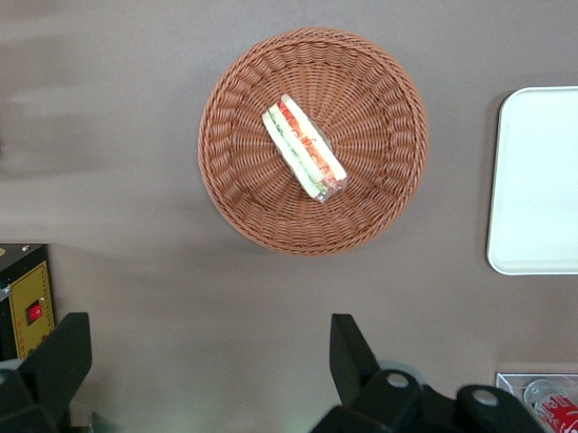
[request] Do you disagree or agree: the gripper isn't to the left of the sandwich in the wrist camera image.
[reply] disagree
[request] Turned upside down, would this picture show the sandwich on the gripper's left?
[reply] yes
